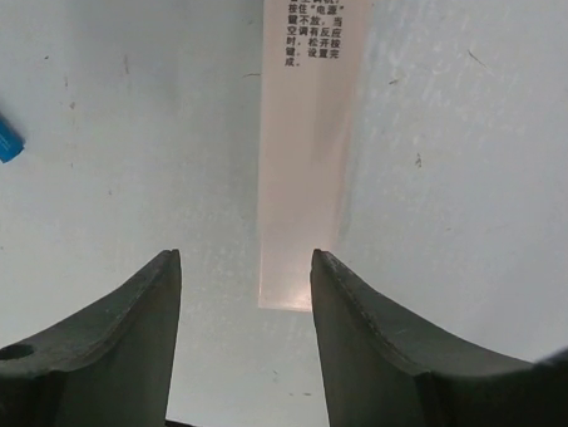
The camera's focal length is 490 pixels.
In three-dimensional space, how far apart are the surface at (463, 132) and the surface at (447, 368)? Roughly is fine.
My estimate is 5 in.
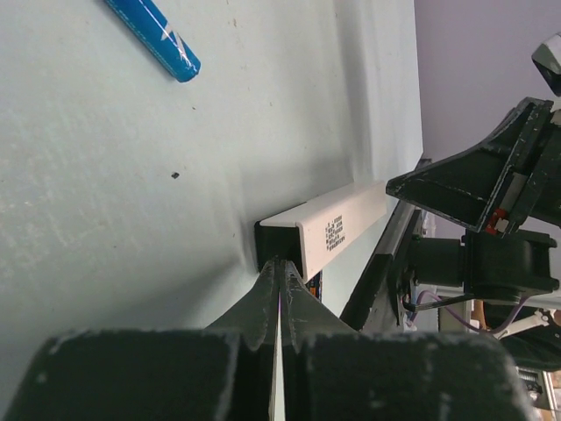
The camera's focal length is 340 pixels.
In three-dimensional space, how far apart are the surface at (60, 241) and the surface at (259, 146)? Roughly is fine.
My estimate is 4 in.
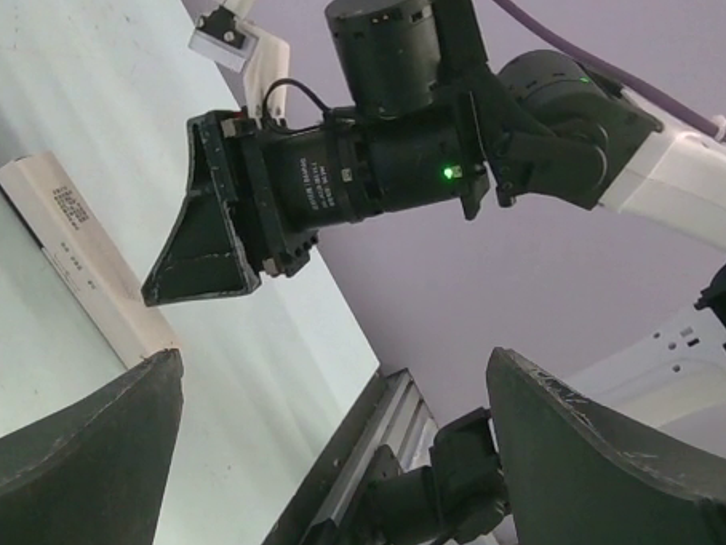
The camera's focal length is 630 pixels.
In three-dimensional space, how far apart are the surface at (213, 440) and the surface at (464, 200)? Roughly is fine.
My estimate is 10 in.
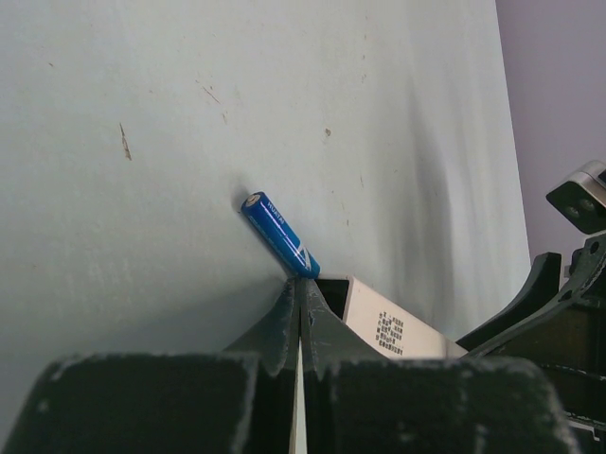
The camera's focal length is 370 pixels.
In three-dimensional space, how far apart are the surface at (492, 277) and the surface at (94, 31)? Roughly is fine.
My estimate is 17 in.
